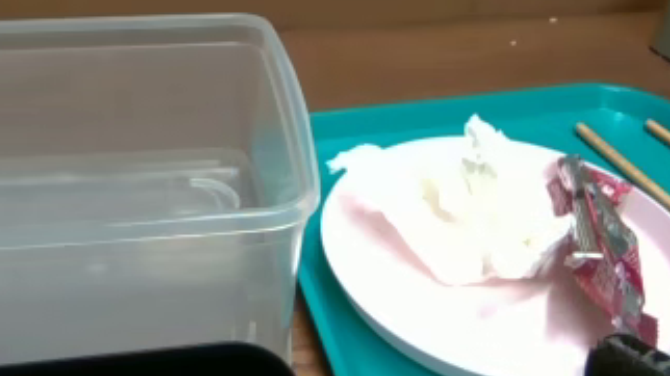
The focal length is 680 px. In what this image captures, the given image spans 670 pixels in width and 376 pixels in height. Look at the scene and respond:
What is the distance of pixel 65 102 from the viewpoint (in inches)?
14.44

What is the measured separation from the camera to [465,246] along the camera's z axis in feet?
1.131

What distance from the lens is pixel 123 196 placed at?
388 mm

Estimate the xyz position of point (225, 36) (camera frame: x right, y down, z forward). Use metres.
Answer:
(-0.060, -0.083, 0.360)

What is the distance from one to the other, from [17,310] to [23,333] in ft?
0.038

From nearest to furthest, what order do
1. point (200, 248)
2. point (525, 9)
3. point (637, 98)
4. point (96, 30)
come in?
point (200, 248), point (96, 30), point (637, 98), point (525, 9)

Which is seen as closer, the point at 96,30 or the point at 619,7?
the point at 96,30

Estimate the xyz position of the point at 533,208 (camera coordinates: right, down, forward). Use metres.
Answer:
(0.100, 0.010, 0.358)

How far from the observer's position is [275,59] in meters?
0.321

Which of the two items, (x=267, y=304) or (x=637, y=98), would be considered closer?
(x=267, y=304)

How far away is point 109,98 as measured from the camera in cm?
37.0

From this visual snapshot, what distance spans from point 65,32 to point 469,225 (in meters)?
0.233

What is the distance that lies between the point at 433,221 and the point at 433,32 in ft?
1.070

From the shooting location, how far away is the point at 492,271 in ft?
1.115

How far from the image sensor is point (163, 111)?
381 mm

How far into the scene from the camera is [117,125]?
38.2cm

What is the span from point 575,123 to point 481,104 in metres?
0.067

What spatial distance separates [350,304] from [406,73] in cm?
27.2

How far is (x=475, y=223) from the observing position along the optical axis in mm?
348

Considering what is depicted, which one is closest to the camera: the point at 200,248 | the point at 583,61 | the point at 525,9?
the point at 200,248

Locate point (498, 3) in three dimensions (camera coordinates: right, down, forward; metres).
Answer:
(0.155, -0.179, 0.654)

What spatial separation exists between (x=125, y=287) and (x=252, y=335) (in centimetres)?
5.7

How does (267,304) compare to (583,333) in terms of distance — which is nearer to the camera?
(267,304)
